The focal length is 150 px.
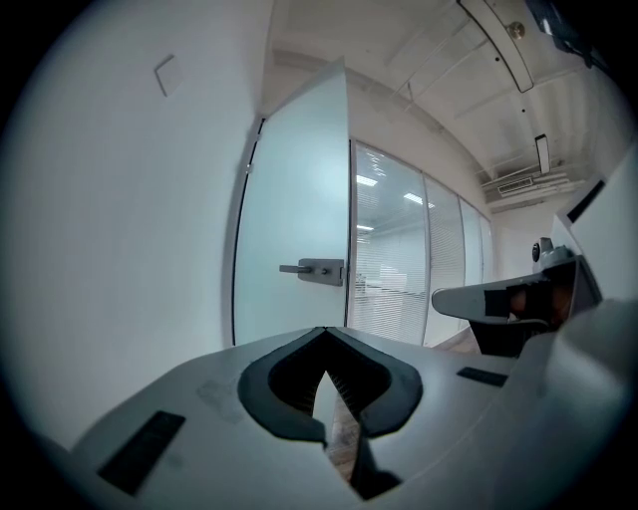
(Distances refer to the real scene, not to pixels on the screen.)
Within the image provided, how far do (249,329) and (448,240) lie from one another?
2491 millimetres

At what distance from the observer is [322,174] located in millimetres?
489

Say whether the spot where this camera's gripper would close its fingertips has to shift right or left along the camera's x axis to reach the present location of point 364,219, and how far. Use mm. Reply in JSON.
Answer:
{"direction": "right", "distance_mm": 384}

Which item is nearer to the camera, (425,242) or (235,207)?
(235,207)

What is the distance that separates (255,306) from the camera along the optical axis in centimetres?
73.8

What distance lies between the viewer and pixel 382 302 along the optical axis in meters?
1.344

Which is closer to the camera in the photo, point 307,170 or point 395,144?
point 307,170

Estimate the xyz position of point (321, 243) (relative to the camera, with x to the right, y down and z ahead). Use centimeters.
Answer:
(0.1, -3.4, 46.3)

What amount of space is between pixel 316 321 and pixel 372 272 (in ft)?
3.258

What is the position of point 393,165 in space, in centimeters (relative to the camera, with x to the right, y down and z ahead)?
(83.9, -103.5, 150.3)

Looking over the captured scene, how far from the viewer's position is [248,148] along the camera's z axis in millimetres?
1001

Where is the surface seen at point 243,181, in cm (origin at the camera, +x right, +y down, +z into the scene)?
(-59.0, -55.8, 100.9)

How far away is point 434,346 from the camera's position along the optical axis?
1.582 m

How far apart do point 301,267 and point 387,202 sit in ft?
4.386

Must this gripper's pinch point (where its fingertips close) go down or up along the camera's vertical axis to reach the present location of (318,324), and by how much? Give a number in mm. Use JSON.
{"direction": "down", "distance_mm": 162}

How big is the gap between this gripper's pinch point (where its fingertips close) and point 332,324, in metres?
0.328

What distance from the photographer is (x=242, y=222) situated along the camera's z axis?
3.215ft

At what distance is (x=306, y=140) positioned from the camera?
0.582 meters

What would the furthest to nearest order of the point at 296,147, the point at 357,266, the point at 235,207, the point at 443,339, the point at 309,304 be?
the point at 443,339
the point at 357,266
the point at 235,207
the point at 296,147
the point at 309,304

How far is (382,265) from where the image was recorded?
1357mm

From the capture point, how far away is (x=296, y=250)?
0.543 metres

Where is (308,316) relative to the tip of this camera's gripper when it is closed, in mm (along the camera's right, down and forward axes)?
(-49, 150, 362)

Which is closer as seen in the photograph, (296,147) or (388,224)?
(296,147)

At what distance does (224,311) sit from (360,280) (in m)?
1.090

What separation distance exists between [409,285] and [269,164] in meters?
1.668

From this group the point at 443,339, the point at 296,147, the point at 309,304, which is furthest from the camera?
the point at 443,339

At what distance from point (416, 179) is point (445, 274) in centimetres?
131.1
